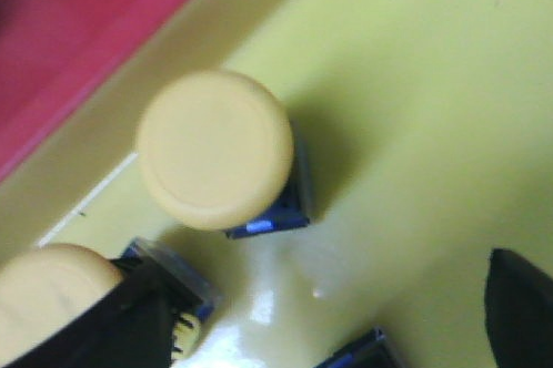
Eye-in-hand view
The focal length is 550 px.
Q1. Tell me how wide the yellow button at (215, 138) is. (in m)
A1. 0.037 m

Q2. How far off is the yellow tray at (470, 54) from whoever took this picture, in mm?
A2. 201 mm

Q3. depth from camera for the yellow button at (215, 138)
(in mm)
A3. 129 mm

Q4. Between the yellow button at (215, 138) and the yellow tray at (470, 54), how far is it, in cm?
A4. 11.2 cm

